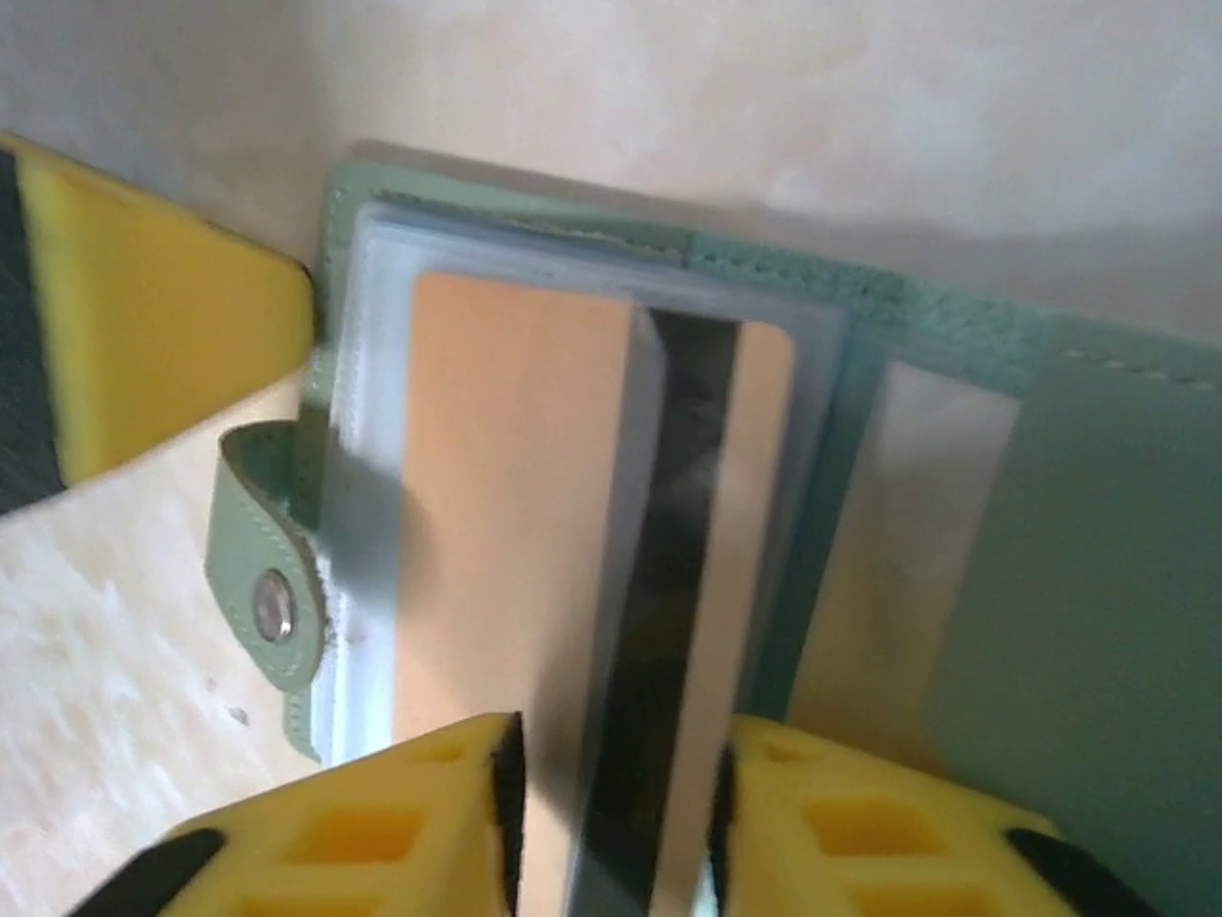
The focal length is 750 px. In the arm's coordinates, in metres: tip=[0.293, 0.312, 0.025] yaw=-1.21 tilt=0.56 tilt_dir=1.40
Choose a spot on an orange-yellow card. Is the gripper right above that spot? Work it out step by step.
Orange-yellow card: pixel (506, 537)
Spot straight below the gripper: (616, 750)
Error right in the picture ≈ -0.016 m
Error up in the picture ≈ 0.024 m
Picture right, in the arm's axes = (cos(yaw), sin(yaw)) = (cos(-1.21), sin(-1.21)) = (0.353, -0.936)
Picture up, in the arm's axes = (-sin(yaw), cos(yaw)) = (0.936, 0.353)
Move = error right × picture right + error up × picture up = -0.016 × (0.353, -0.936) + 0.024 × (0.936, 0.353) = (0.017, 0.023) m
New position = tip + move = (0.293, 0.312) + (0.017, 0.023) = (0.310, 0.335) m
Length of the move = √(0.017² + 0.023²) = 0.029 m
Lined up (within 0.02 m)? 0.029 ≥ 0.02, so no
